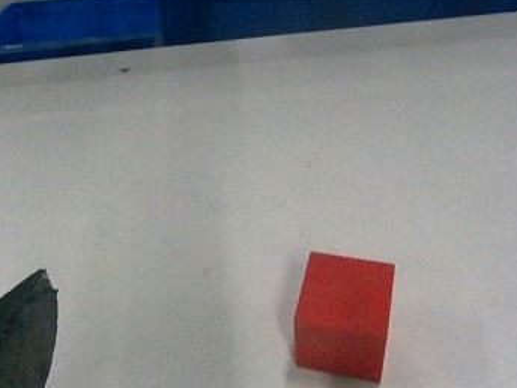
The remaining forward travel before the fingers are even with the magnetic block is 0.093 m.
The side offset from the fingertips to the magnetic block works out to 0.026 m to the right.
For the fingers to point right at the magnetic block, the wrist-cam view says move down.
